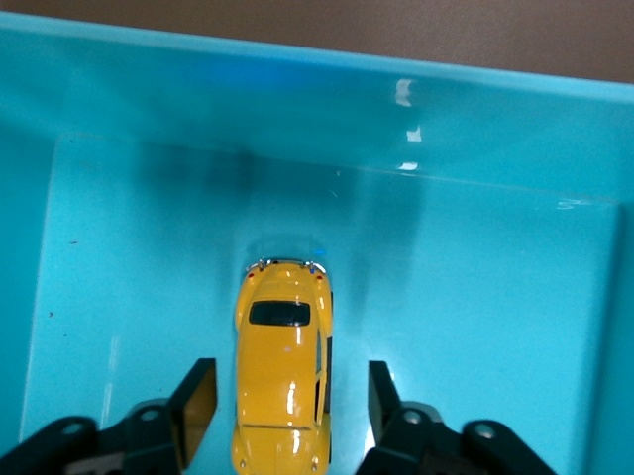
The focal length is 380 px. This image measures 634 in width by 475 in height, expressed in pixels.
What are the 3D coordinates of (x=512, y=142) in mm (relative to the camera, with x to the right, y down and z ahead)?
(72, -36, 143)

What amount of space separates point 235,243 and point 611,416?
0.203 m

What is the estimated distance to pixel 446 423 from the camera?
19.6 cm

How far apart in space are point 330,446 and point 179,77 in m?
0.167

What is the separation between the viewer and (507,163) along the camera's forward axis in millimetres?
166

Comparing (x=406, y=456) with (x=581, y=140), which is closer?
(x=406, y=456)

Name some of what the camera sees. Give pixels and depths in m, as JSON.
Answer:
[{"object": "yellow beetle car", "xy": [282, 377], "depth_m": 0.159}]

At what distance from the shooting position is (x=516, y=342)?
19.5 centimetres

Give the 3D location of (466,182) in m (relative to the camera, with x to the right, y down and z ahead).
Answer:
(0.075, -0.029, 0.195)

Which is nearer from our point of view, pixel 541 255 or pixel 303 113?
pixel 303 113

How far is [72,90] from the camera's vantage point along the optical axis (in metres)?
0.152

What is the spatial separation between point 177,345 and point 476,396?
0.516ft

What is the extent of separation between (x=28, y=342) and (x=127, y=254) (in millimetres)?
70

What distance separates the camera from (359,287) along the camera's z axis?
0.197 meters

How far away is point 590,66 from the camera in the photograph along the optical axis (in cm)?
19.3

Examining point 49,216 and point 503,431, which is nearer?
point 503,431

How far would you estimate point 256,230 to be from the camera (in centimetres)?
19.8

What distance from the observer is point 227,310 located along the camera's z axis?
0.199 m
